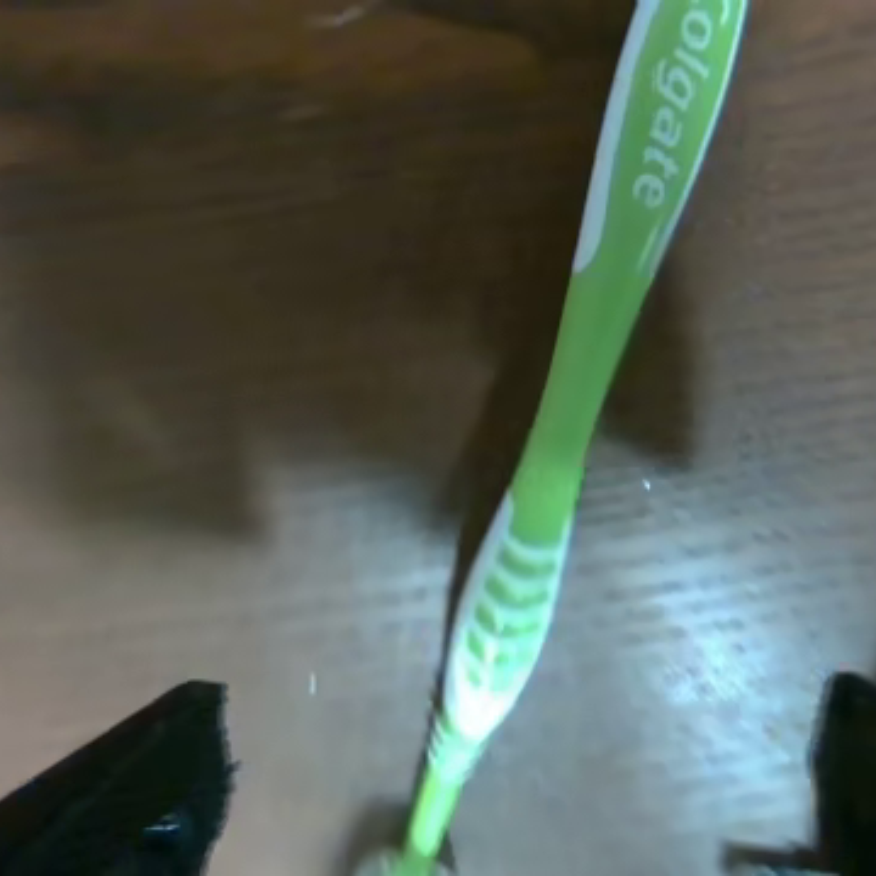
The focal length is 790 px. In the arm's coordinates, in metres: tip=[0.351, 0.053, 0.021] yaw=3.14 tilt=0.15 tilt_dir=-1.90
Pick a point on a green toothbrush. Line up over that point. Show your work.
Green toothbrush: pixel (563, 463)
Going straight down, the gripper lands at: (490, 619)
Offset right in the image ≈ 0.010 m
Offset up in the image ≈ 0.024 m
Image right, in the arm's axes = (cos(yaw), sin(yaw)) = (cos(3.14), sin(3.14)) = (-1.000, 0.002)
Image up, in the arm's axes = (-sin(yaw), cos(yaw)) = (-0.002, -1.000)
Move = offset right * image right + offset up * image up = 0.010 * (-1.000, 0.002) + 0.024 * (-0.002, -1.000) = (-0.010, -0.024) m
Goal = tip + move = (0.351, 0.053) + (-0.010, -0.024) = (0.341, 0.029) m
Distance to move = sqrt((-0.010)^2 + (-0.024)^2) = 0.026 m
Lined up before moving (within 0.02 m)? 0.026 >= 0.02, so no
